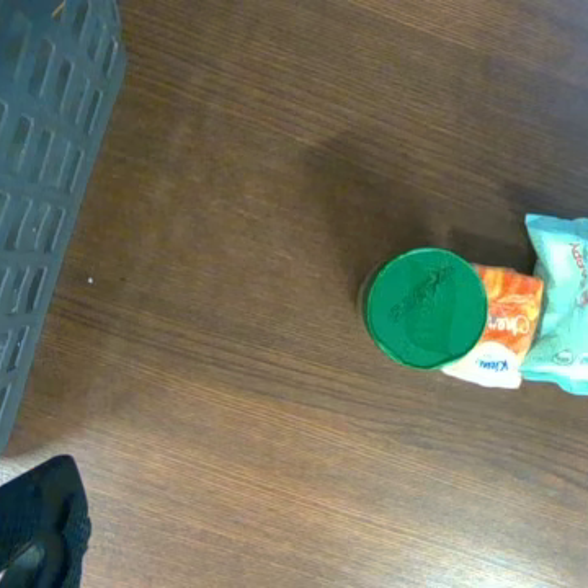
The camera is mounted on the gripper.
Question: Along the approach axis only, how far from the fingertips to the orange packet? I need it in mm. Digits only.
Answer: 214

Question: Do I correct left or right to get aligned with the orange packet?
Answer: right

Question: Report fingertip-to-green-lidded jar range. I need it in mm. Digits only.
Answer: 197

